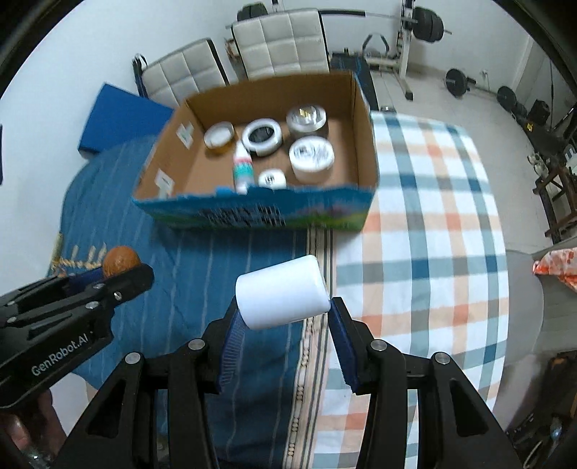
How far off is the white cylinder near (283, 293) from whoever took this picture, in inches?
About 4.1 in.

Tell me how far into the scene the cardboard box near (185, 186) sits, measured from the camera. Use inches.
15.0 in, roughly.

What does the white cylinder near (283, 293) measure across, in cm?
3.0 cm

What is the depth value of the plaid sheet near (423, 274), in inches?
It's 10.4 in away.

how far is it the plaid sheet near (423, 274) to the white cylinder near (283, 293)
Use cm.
Roughly 25.0 cm.

